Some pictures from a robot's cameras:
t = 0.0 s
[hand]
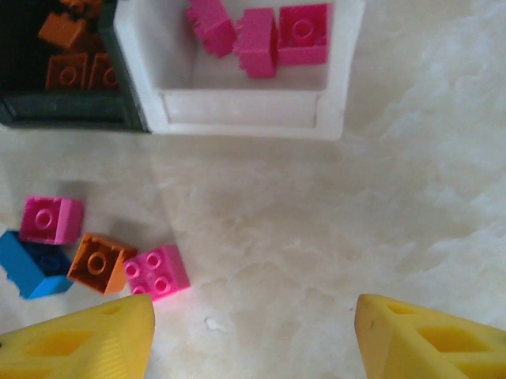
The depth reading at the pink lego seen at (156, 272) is 0.196 m.
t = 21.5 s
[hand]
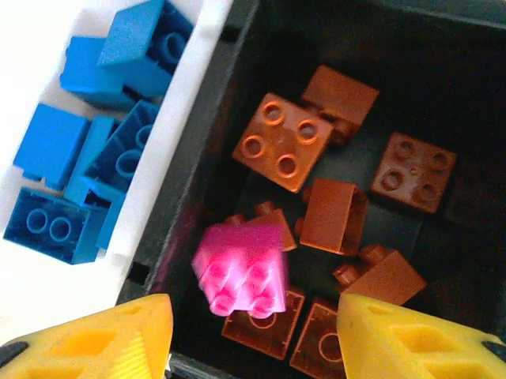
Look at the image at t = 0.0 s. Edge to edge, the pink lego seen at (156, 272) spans 0.035 m.
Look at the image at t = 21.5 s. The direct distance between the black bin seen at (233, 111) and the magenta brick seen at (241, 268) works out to 0.061 m.
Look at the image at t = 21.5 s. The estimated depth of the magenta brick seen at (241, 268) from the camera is 0.117 m.
